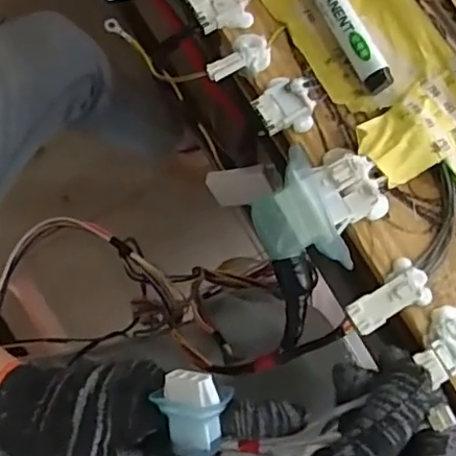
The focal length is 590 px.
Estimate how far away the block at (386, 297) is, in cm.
30.1
